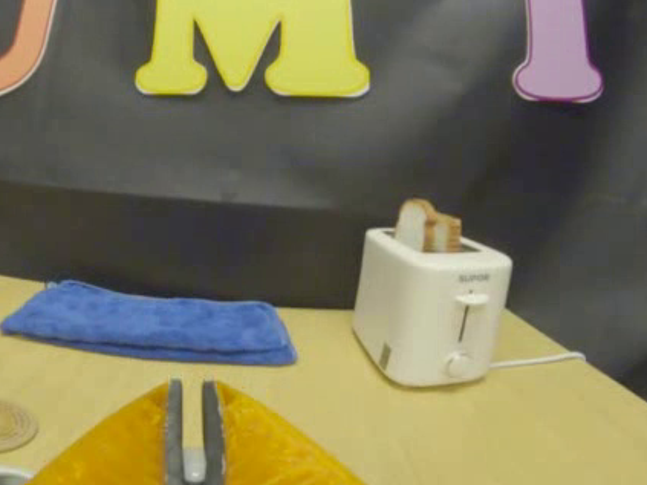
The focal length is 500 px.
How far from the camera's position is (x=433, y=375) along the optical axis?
0.492 meters

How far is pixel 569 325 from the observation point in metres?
0.683

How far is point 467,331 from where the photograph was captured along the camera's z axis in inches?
18.91

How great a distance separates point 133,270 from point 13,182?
273 millimetres

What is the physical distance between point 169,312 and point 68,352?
6.18 inches

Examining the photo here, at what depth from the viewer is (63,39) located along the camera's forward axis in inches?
26.83

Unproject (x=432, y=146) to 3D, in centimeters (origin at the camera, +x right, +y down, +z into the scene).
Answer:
(15.3, -14.3, 66.0)

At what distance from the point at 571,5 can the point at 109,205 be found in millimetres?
776

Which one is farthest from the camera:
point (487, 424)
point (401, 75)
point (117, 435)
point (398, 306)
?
point (401, 75)

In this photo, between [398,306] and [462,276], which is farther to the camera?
[398,306]

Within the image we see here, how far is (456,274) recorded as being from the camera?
0.464 metres

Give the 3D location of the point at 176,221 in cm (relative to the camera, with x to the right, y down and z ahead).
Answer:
(-21.5, -3.4, 70.5)

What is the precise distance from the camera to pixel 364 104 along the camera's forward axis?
0.662m

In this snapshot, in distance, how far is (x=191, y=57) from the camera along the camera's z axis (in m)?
0.676

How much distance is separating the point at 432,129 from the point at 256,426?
60.1 cm

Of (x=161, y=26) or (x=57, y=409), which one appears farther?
(x=161, y=26)

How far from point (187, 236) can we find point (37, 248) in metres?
0.277

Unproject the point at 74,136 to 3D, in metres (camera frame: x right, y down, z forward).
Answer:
(-0.392, -0.185, 0.693)

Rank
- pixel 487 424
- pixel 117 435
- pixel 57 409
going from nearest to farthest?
pixel 117 435 → pixel 57 409 → pixel 487 424

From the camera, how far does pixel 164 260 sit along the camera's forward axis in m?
0.725

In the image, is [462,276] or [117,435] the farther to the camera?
[462,276]

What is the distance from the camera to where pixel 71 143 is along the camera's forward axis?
694 mm

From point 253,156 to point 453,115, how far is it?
0.955 feet
